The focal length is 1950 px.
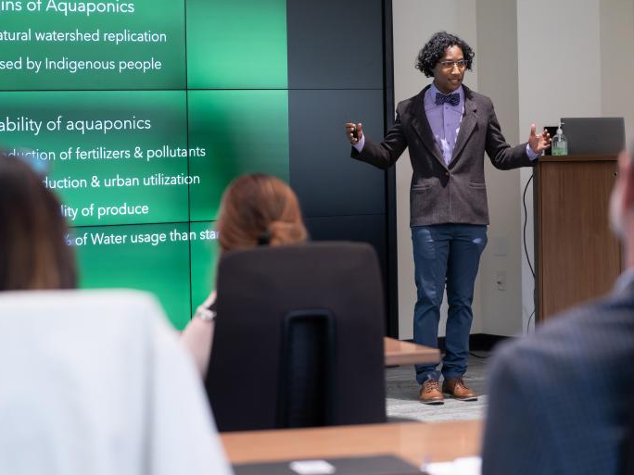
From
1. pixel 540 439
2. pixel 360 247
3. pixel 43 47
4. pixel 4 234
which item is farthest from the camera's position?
pixel 43 47

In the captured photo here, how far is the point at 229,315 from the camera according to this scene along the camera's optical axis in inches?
169

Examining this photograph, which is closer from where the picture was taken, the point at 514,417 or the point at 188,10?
the point at 514,417

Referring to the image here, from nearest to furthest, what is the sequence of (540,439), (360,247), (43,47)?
(540,439), (360,247), (43,47)

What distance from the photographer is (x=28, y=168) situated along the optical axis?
7.42ft

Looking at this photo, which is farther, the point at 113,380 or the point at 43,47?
the point at 43,47

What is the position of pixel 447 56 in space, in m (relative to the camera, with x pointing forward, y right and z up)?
(10.54, 0.70, 0.98)

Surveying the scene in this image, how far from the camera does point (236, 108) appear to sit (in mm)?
11204

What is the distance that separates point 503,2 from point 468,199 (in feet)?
8.60

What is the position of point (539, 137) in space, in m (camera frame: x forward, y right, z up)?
(10.22, 1.17, 0.53)

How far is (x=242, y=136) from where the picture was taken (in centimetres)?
1123

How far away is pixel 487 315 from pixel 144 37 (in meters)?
3.64

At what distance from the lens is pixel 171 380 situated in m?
1.99

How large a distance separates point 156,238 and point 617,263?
2588 mm

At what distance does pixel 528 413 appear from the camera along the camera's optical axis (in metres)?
1.85

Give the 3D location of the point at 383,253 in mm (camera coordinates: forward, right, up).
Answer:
(11818, 402, -96)

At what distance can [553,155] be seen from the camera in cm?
1084

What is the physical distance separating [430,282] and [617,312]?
28.6ft

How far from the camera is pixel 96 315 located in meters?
1.94

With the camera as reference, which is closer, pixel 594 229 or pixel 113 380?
pixel 113 380

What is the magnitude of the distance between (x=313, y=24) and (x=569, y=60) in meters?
2.13

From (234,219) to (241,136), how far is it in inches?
249

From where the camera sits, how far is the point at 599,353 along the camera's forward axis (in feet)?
6.18
